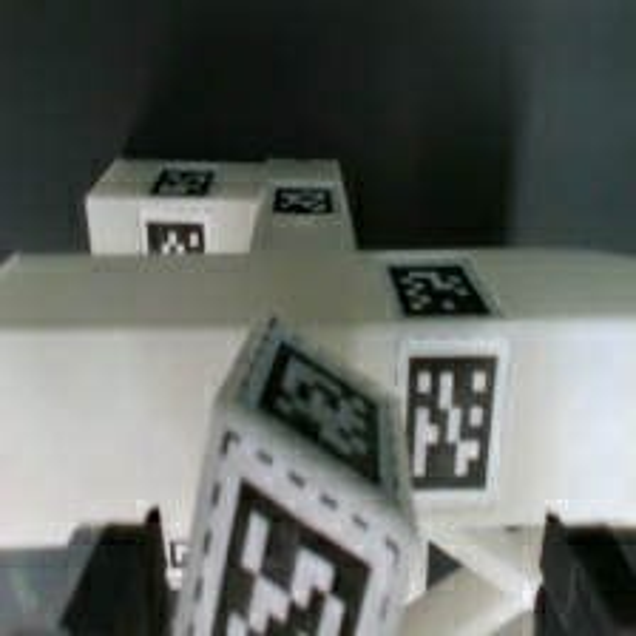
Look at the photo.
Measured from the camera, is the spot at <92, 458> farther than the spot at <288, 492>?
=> Yep.
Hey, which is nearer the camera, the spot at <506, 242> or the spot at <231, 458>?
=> The spot at <231, 458>.
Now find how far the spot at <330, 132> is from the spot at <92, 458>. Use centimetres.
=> About 11.9 centimeters.
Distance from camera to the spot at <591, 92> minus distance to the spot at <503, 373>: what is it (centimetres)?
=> About 8.3 centimeters.
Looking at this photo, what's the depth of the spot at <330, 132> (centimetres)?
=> About 18.8 centimeters.
